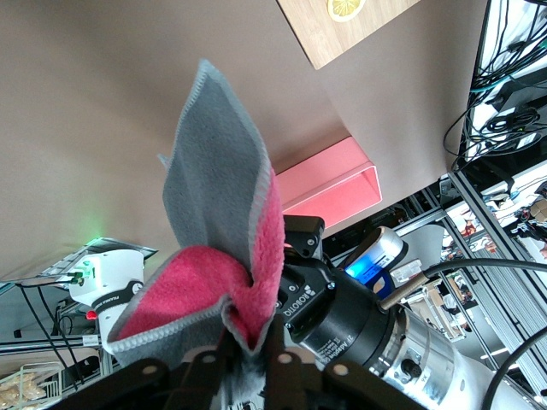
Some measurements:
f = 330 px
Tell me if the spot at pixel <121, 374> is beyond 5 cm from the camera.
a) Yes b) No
a)
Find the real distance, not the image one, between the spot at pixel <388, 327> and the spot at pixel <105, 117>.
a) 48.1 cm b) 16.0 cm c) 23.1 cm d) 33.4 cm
a)
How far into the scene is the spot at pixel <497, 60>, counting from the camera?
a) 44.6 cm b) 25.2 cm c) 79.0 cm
c)
